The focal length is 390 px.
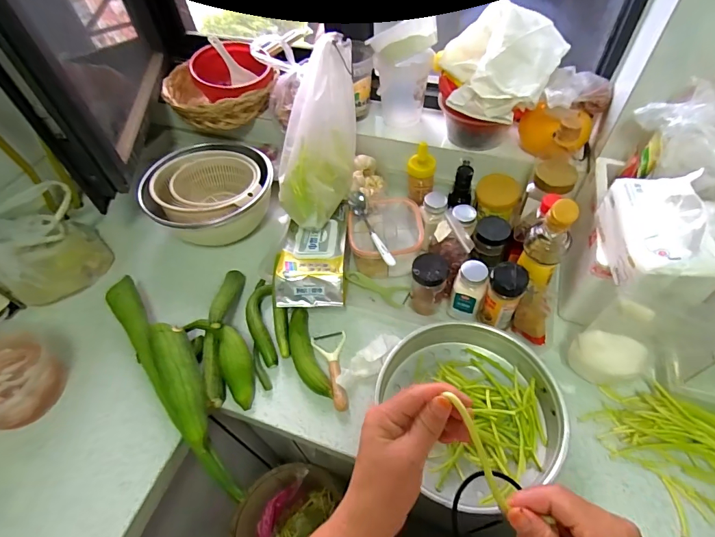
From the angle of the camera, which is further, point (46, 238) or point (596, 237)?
point (46, 238)

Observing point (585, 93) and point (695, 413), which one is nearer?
point (695, 413)

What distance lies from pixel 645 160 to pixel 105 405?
0.95m

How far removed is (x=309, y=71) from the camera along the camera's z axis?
26.60 inches

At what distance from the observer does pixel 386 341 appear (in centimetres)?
66.1

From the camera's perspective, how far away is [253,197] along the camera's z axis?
76.0cm

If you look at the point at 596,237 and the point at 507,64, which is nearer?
the point at 596,237

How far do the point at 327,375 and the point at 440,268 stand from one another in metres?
0.25

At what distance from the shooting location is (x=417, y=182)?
0.76 m

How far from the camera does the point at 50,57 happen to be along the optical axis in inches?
22.48

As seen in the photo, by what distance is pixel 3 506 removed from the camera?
574 mm

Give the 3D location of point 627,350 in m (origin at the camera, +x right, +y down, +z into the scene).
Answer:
(0.401, 0.122, 0.583)

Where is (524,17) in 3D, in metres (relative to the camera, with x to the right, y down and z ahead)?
(0.293, -0.440, 0.689)

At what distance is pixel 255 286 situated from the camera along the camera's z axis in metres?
0.77

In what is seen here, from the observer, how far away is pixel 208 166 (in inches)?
33.27

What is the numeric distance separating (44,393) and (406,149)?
2.657 ft

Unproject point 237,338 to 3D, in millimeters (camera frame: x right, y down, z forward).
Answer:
(-198, 116, 651)

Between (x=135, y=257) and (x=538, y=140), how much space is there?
0.86 meters

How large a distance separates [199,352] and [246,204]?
11.23 inches

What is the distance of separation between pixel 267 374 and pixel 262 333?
2.65 inches

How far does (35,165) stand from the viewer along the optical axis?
2.702 ft
